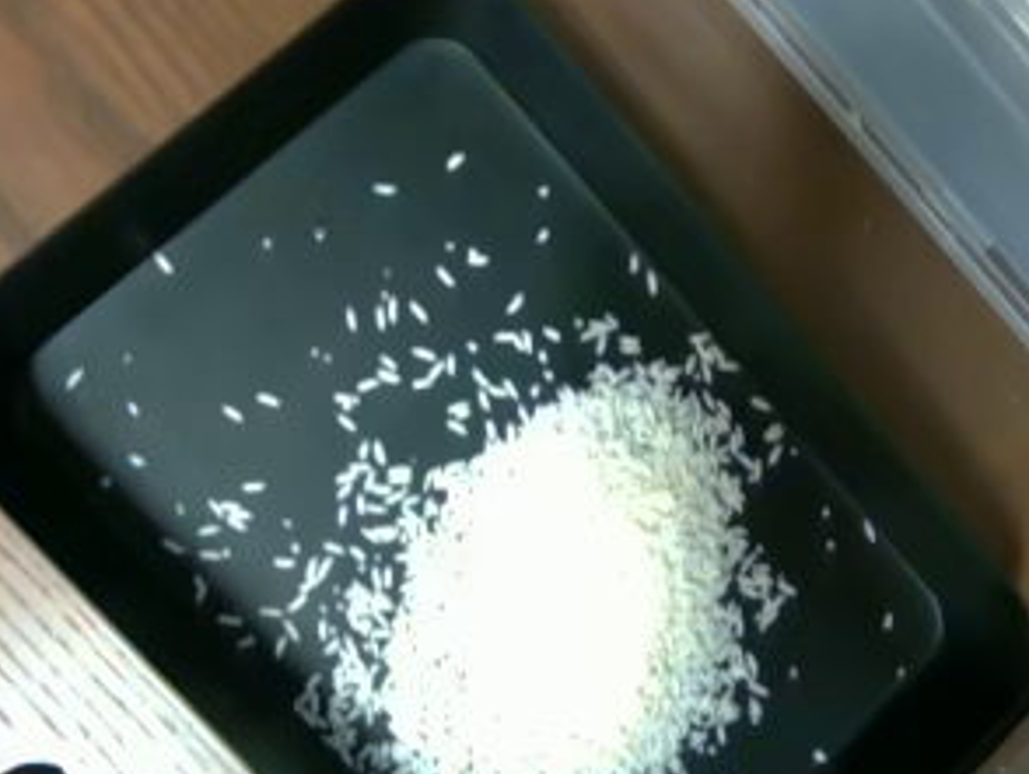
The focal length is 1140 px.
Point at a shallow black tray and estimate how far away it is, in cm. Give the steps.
Position in the image: (176, 299)
Opposite edges: (244, 755), (759, 291)
Apparent span = √((759 − 244)² + (755 − 291)²) = 693 px
Real span ≈ 20.1 cm
Distance from the camera = focal length × real span ÷ apparent span = 1140 × 20.1 ÷ 693 = 33.1 cm
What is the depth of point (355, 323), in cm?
33.2
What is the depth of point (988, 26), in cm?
26.7
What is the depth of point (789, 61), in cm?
35.7
